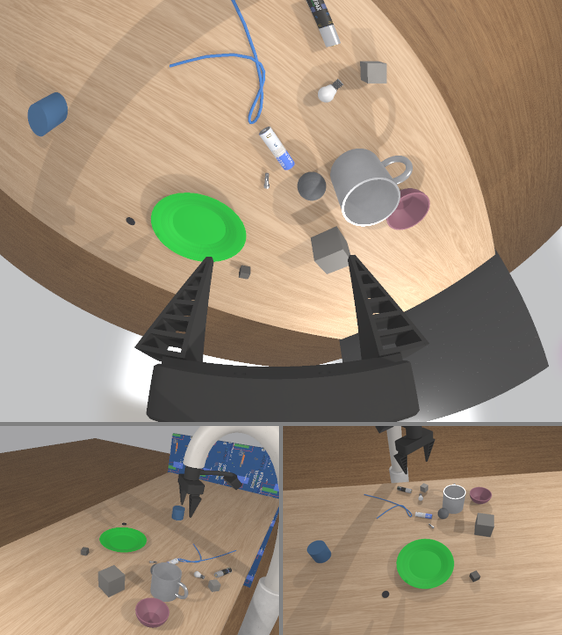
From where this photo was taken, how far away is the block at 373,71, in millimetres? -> 221
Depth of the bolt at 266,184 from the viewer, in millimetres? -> 349
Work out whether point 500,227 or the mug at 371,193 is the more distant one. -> point 500,227
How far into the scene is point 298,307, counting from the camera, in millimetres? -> 660
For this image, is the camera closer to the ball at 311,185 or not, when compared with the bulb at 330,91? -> no
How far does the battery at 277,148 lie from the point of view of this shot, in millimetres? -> 298
